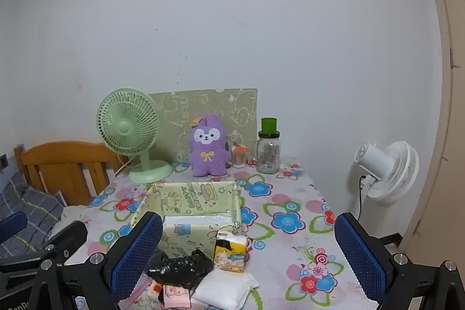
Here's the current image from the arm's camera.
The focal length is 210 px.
**Does a 3 in opening suffice to grasp the purple plush toy across its width? Format: JSON**
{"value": false}

**Compute the depth of the purple plush toy in camera coordinates. Measure in inches. Format: JSON**
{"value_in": 26.9}

**Please give distance of the green desk fan near (x=127, y=117) from the black plastic bag near (x=186, y=271). Measure in inches. Format: JSON**
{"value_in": 18.3}

